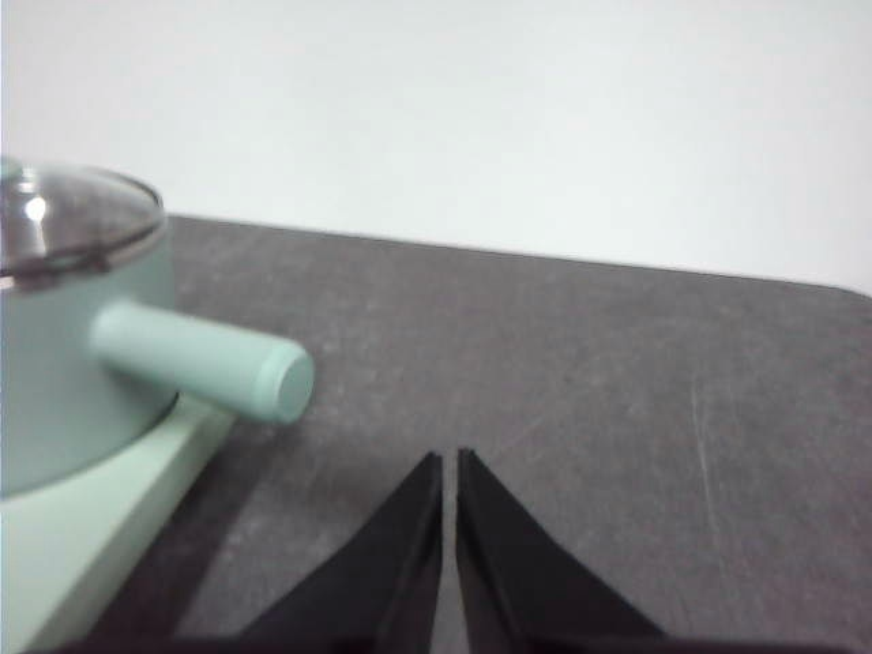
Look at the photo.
- The mint-green steel-rimmed steamer pot at [101, 354] is how far from the camera?
- about 24.1 cm
- The mint-green steel-rimmed steamer pot at [101, 354] is on the left or the right of the end effector?
- left
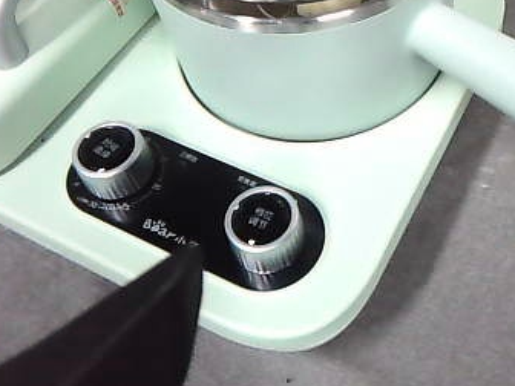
- The mint-green steel-rimmed steamer pot at [284, 74] is how far from the camera?
- about 30.7 cm
- The mint-green steel-rimmed steamer pot at [284, 74] is on the left or the right of the end effector?
- left
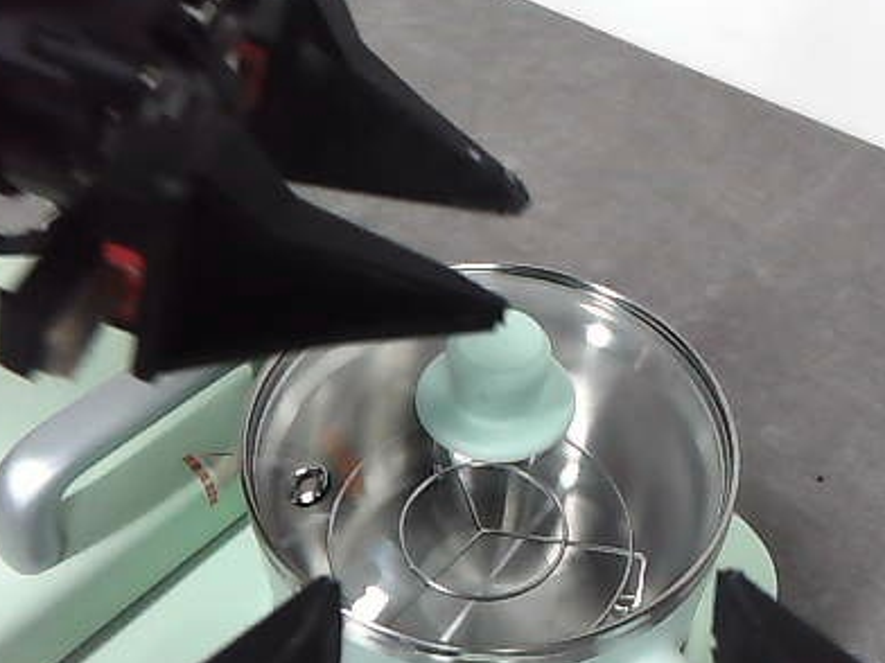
- The mint-green steel-rimmed steamer pot at [536, 569] is how far from the camera?
- about 33.1 cm
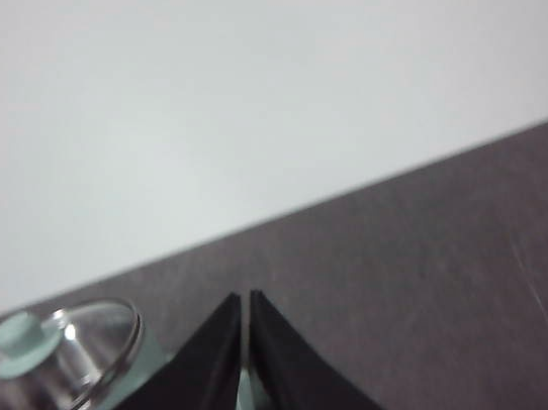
- The mint-green steel-rimmed steamer pot at [63, 369] is how far from the camera?
- about 35.8 cm
